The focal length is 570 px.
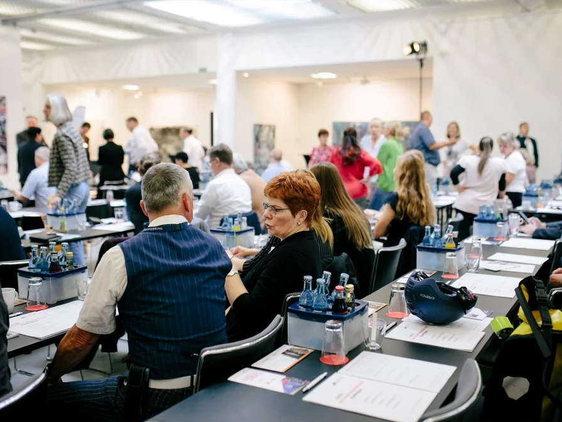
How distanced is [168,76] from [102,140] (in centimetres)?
543

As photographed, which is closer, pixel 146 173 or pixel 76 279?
pixel 146 173

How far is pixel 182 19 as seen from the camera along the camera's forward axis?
36.8 feet

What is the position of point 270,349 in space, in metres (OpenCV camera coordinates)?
(-0.04, 0.50, 2.06)

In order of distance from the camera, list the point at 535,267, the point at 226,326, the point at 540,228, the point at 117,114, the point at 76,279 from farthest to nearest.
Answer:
the point at 117,114 > the point at 540,228 > the point at 535,267 > the point at 76,279 > the point at 226,326

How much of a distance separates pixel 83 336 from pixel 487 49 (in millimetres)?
9845

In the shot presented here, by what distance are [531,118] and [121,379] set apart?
32.0ft

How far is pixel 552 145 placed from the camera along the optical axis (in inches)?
394

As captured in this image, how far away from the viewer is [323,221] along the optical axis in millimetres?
3300

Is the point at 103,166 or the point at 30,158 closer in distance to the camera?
the point at 30,158

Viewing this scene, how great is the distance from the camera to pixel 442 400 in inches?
66.0

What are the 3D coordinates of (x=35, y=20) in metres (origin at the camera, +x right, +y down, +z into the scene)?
(-4.97, -3.86, 11.55)

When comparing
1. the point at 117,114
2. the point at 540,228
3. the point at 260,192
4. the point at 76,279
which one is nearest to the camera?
the point at 76,279

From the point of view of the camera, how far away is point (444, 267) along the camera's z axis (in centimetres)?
342

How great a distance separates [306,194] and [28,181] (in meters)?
4.89

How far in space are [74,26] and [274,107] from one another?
199 inches

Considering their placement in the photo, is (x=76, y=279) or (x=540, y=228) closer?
(x=76, y=279)

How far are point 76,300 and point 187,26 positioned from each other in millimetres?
10371

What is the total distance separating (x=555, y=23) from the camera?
9617 millimetres

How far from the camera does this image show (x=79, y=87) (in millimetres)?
16404

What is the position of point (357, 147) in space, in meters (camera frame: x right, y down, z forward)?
(0.93, -0.78, 6.92)

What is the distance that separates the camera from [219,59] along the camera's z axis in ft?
41.5

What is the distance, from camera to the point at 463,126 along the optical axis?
10.6m
